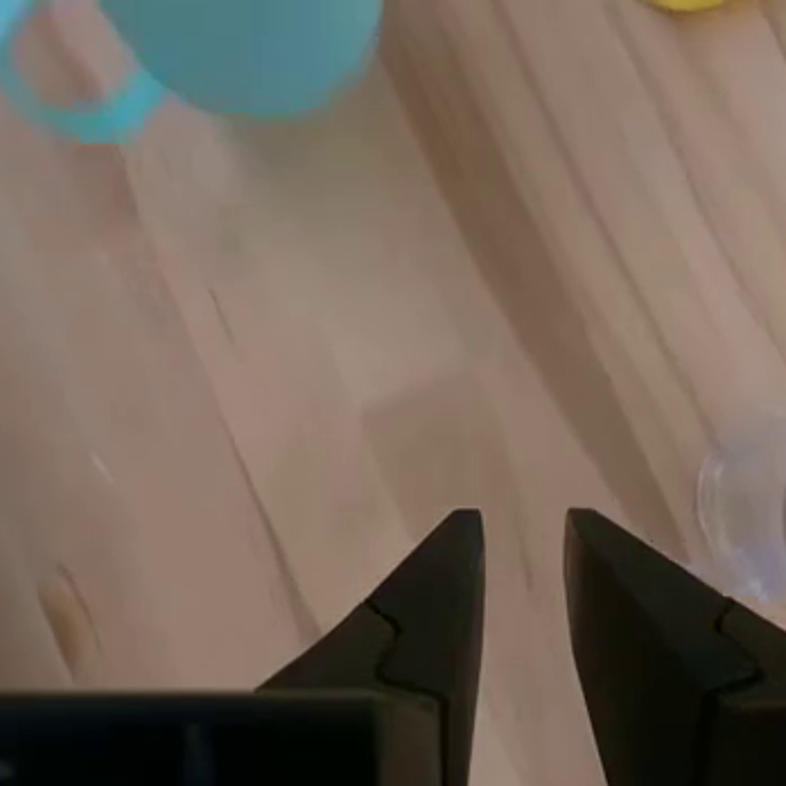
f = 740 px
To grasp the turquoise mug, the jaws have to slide left.
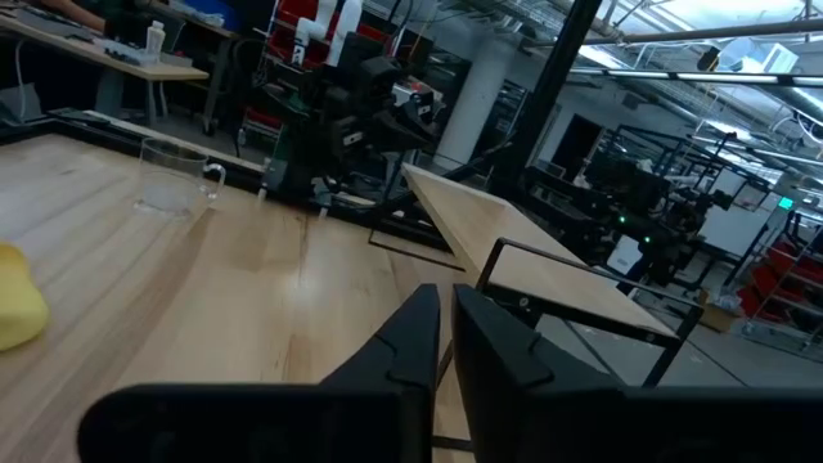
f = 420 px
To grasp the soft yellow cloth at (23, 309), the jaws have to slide left.
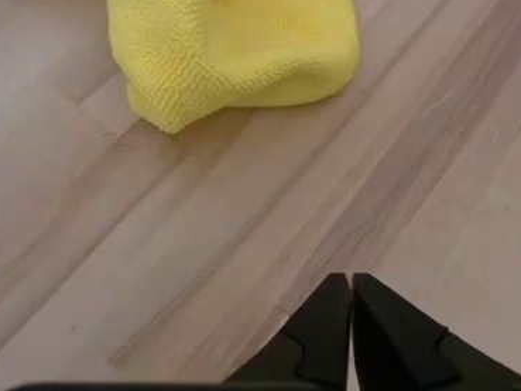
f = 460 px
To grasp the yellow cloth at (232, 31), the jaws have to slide left.
